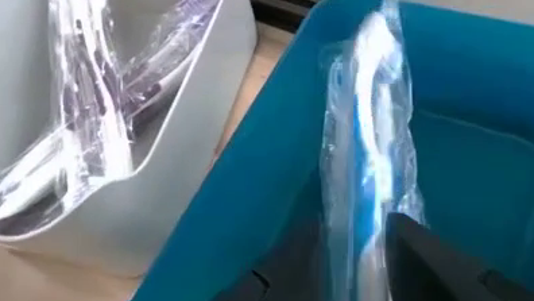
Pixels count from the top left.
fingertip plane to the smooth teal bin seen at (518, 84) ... 10cm
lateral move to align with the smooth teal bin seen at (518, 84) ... right 8cm
